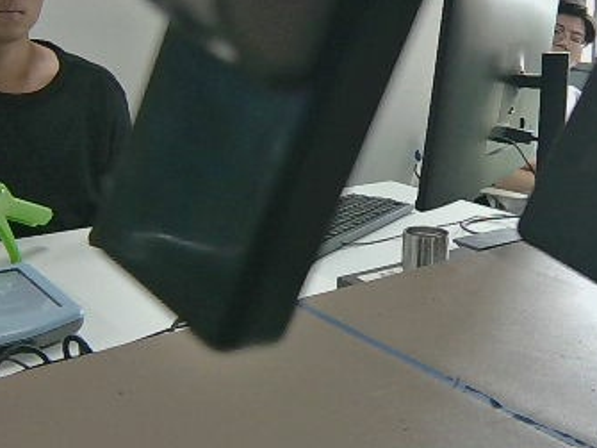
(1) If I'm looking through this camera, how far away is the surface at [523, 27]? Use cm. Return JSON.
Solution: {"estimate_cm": 117.6}
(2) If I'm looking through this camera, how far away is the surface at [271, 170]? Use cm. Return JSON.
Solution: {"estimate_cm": 11.0}
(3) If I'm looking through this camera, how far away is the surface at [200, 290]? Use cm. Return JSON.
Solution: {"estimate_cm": 12.1}
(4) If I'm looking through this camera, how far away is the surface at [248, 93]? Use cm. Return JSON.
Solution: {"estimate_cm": 11.0}
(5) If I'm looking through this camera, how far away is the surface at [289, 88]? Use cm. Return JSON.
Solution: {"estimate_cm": 10.4}
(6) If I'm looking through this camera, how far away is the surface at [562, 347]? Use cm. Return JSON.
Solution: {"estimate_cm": 73.7}
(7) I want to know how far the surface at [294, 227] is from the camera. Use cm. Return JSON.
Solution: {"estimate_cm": 11.2}
